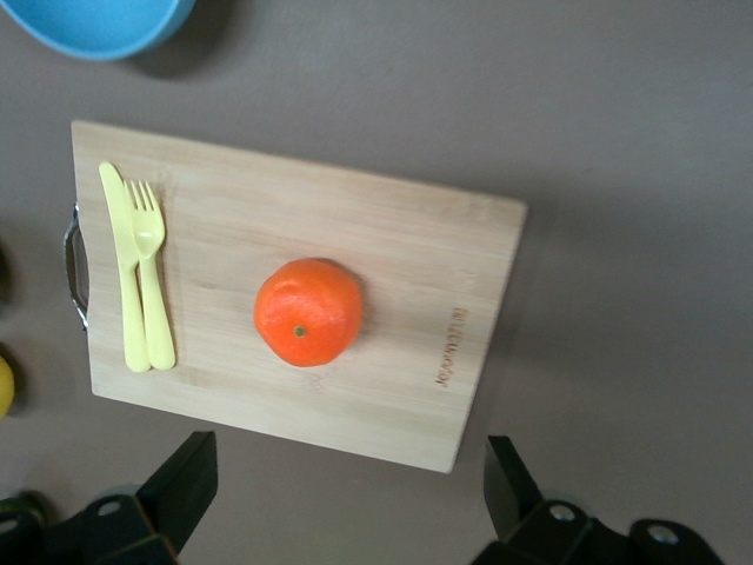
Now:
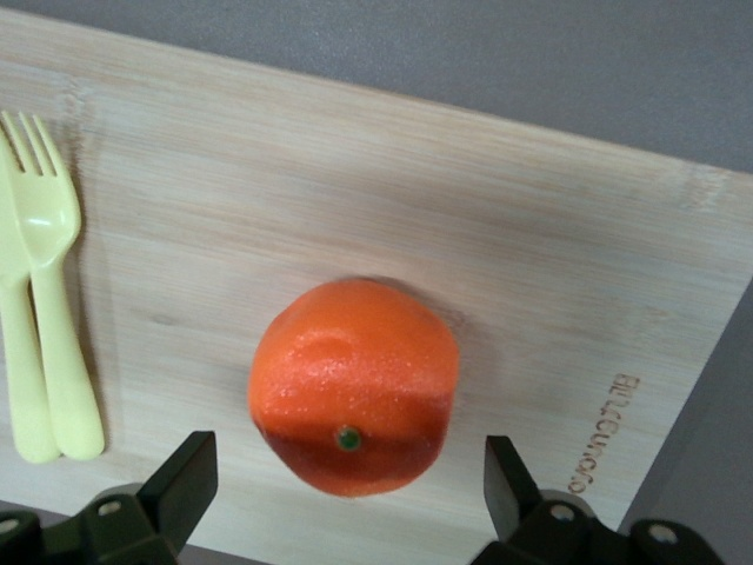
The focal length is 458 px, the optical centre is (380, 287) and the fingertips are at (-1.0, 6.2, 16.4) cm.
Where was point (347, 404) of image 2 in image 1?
[298, 315]
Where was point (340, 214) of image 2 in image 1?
[299, 226]
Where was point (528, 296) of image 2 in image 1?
[400, 265]
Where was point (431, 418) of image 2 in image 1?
[340, 323]
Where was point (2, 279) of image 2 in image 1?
[123, 266]
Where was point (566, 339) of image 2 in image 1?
[423, 289]
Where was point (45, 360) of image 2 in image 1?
[145, 312]
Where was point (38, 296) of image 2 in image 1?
[142, 275]
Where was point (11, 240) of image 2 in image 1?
[128, 244]
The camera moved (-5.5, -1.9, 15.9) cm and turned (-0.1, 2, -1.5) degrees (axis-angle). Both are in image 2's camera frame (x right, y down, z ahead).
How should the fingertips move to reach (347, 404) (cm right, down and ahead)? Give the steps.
Same point in image 1: (298, 315)
Lens distortion: small
Corrected for the turn = (298, 315) rotated by (0.1, -2, 1.5) degrees = (281, 312)
Shift in y = 312 - 404 = -92 px
Pixels from centre = 312 - 287 = 25 px
Depth = (focal length * move down - pixels from centre * move ahead) / shift = (458 * (-1.9) - 25 * 15.9) / (-92) = (-870.2 - 397.5) / (-92) = -1267.7 / (-92) = 13.8 cm
Right of the camera = (x - centre x) * depth / focal length = (347 - 380) * 13.8 / 458 = -1.0 cm
Down from the camera = (y - centre y) * depth / focal length = (404 - 287) * 13.8 / 458 = 3.5 cm
Offset = (right, down, depth) - fingertips = (-1.0, 3.5, 13.8) - (-1.0, 6.2, 16.4) = (0.0, -2.7, -2.6) cm
Is that point where the fingertips would close? no
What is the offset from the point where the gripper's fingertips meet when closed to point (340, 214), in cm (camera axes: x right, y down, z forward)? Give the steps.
Same point in image 1: (299, 226)
Lens distortion: small
Corrected for the turn = (299, 226) rotated by (0.1, -2, 1.5) degrees = (284, 222)
Shift in x = 284 - 340 = -56 px
Pixels from centre = 284 - 380 = -96 px
Depth = (focal length * move right - pixels from centre * move ahead) / shift = (458 * (-5.5) - (-96) * 15.9) / (-56) = (-2519 - (-1526.4)) / (-56) = -992.6 / (-56) = 17.7 cm
Right of the camera = (x - centre x) * depth / focal length = (340 - 380) * 17.7 / 458 = -1.5 cm
Down from the camera = (y - centre y) * depth / focal length = (214 - 287) * 17.7 / 458 = -2.8 cm
Offset = (right, down, depth) - fingertips = (-1.5, -2.8, 17.7) - (-1.0, 6.2, 16.4) = (-0.5, -9.0, 1.3) cm
Is that point where the fingertips would close? no
